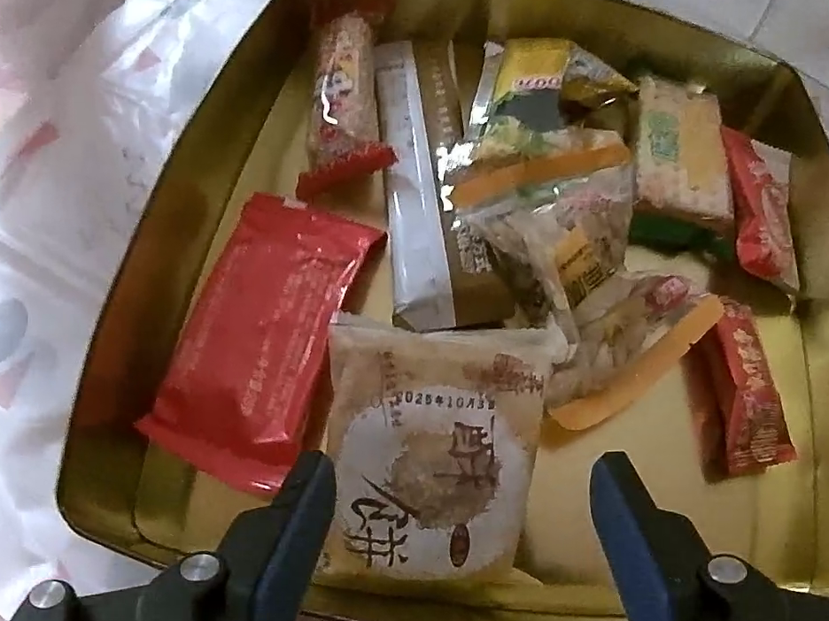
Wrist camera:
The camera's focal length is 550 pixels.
With pixel columns counted from the left edge, is the red pouch at <236, 393>'s column minus the centre column positive or negative?
=> Negative
Where should a robot be, right or left of the gold tin box at <817, 525>, to push it away from the side edge of the picture it's nearest?
=> Right
